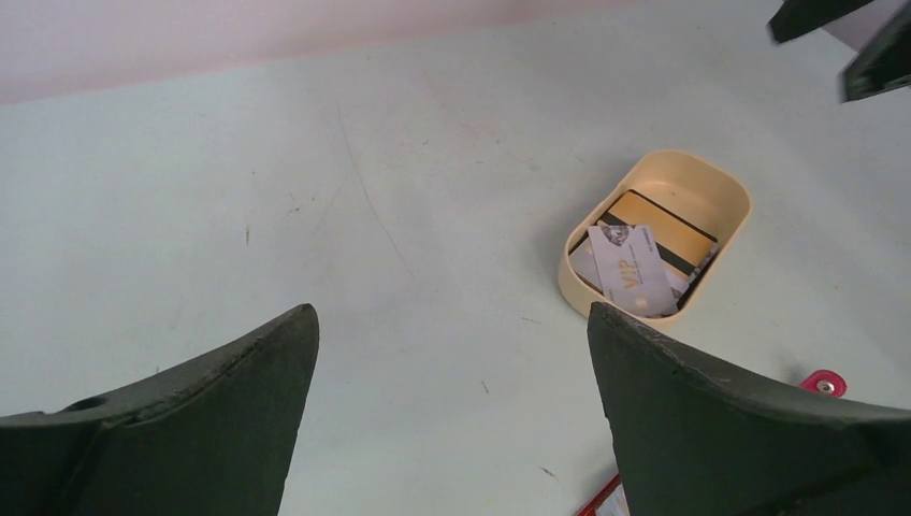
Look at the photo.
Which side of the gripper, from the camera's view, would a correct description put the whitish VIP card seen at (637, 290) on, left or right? right
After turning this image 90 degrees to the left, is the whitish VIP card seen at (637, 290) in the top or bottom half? top
